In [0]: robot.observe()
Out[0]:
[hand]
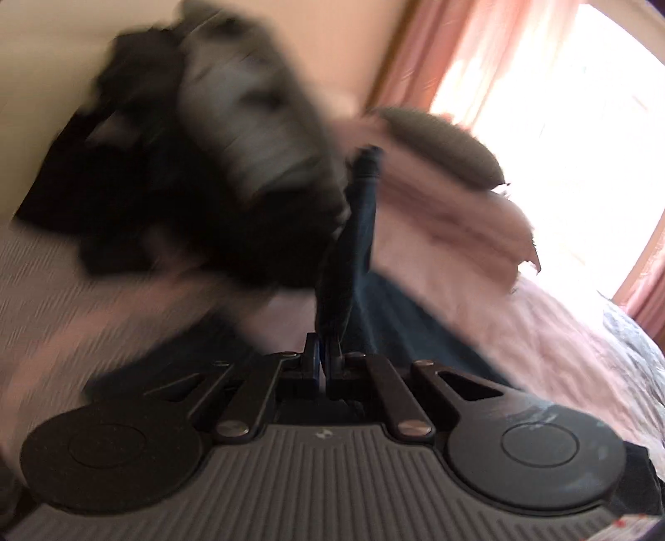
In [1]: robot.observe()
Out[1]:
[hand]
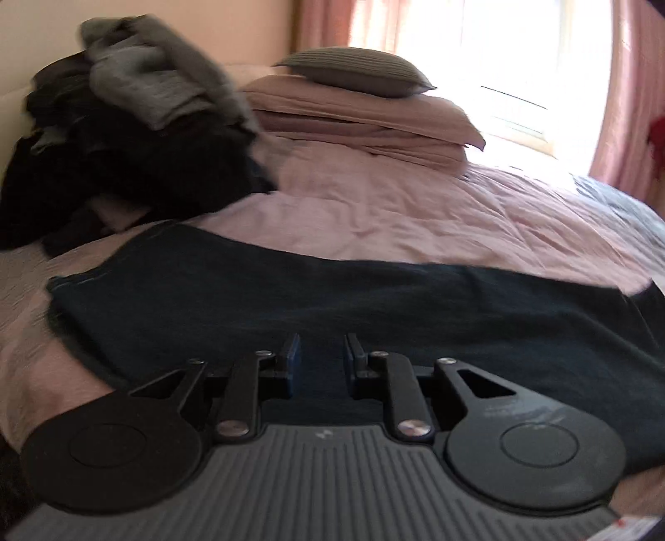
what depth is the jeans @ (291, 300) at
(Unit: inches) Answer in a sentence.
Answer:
Along the camera's viewing axis, the jeans @ (291, 300) are 9.1 inches out.
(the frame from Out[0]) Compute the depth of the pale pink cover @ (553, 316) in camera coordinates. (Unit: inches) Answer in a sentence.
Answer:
Relative to the camera, the pale pink cover @ (553, 316) sits at a depth of 24.6 inches.
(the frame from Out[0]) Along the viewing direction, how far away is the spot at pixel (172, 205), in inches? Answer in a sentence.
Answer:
The distance between the lens and the spot at pixel (172, 205) is 10.5 inches.
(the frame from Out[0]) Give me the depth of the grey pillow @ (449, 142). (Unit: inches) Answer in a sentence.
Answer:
Along the camera's viewing axis, the grey pillow @ (449, 142) is 27.6 inches out.
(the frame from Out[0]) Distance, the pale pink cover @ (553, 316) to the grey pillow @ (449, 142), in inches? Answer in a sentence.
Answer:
The 3D distance between the pale pink cover @ (553, 316) and the grey pillow @ (449, 142) comes to 20.7 inches.
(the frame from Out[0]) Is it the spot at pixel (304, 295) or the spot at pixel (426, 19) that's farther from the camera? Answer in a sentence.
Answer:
Comparing how far the spot at pixel (304, 295) and the spot at pixel (426, 19) are from the camera, the farther is the spot at pixel (426, 19).
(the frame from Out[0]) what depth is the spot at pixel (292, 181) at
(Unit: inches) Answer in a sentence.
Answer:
The spot at pixel (292, 181) appears at a camera distance of 10.9 inches.
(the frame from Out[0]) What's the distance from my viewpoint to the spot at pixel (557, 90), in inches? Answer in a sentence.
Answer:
The distance between the lens and the spot at pixel (557, 90) is 47.4 inches.
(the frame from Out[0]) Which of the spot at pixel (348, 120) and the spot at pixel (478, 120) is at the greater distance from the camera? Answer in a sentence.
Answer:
Of the spot at pixel (348, 120) and the spot at pixel (478, 120), the more distant from the viewpoint is the spot at pixel (478, 120).
